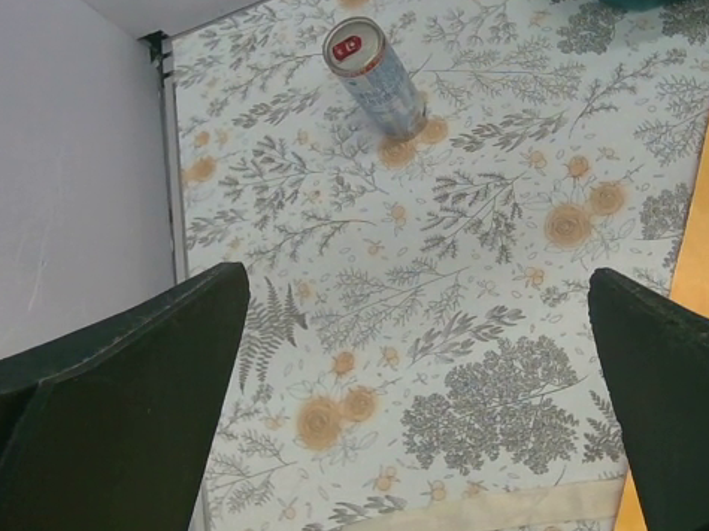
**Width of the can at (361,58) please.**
4.9cm

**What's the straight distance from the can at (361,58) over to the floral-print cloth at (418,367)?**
26.4cm

